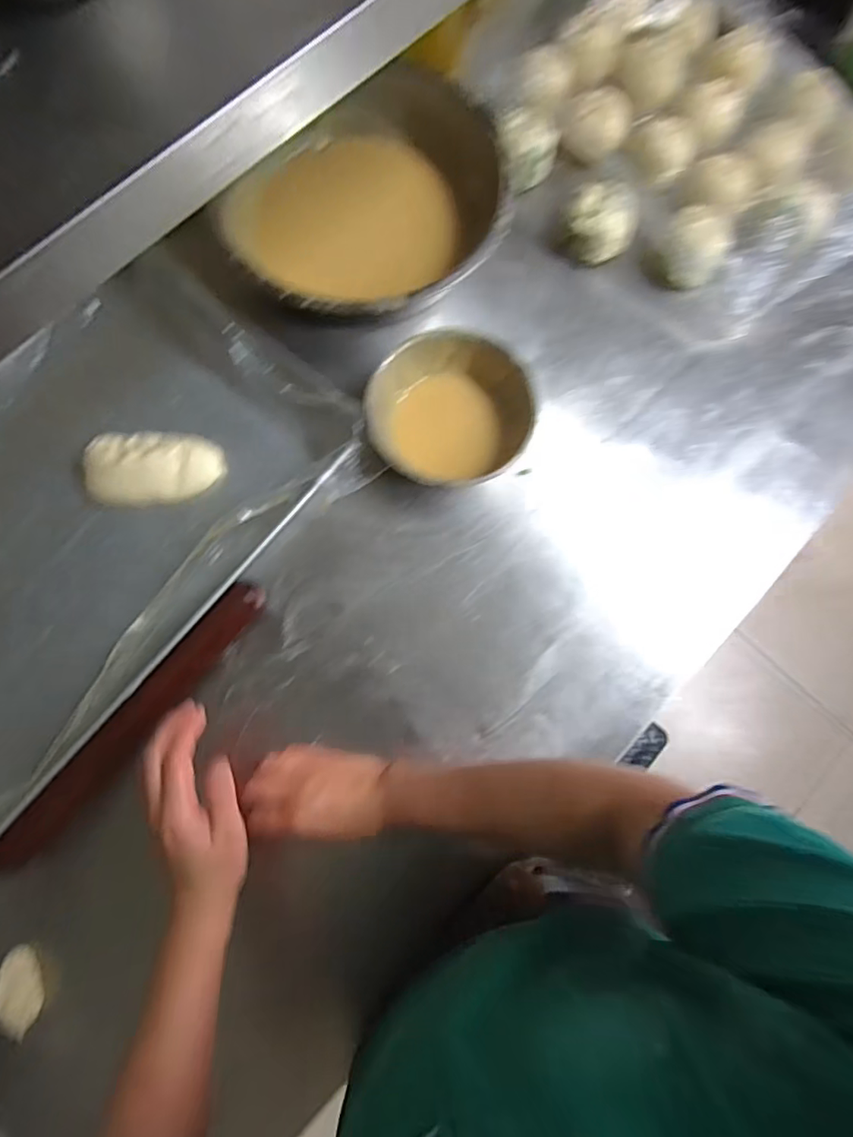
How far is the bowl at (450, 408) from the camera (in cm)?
54.8
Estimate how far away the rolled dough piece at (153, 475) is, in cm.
55.4
